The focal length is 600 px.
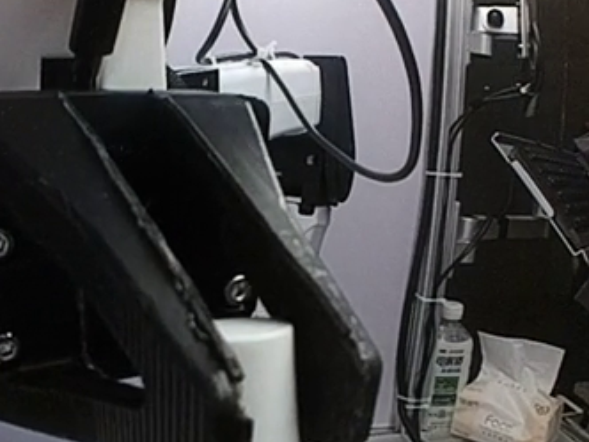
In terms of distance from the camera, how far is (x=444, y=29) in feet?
2.394

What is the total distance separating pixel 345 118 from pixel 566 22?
46.26 inches

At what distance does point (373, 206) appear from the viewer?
766 millimetres

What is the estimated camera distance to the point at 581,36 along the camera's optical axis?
137.1 centimetres

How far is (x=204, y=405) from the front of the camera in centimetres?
7.4

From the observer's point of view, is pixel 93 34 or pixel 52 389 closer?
pixel 52 389

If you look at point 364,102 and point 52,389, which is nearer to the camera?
point 52,389

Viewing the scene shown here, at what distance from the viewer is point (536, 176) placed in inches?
26.04

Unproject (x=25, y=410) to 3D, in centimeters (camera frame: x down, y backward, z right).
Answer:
(3.8, -10.7, -5.3)

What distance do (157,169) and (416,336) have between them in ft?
2.369

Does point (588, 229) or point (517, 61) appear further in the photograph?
point (517, 61)

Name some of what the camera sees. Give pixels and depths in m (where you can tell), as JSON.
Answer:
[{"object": "water bottle", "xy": [442, 363]}, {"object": "tissue box", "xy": [510, 416], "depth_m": 0.750}]

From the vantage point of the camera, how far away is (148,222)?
0.284 ft

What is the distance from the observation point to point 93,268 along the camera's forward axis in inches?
3.36

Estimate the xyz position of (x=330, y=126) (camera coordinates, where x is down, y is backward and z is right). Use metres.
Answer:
(-0.074, -0.468, 0.029)

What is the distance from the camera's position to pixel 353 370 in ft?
0.286

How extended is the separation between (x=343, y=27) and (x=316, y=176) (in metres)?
0.313

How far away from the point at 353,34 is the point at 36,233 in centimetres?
67.5
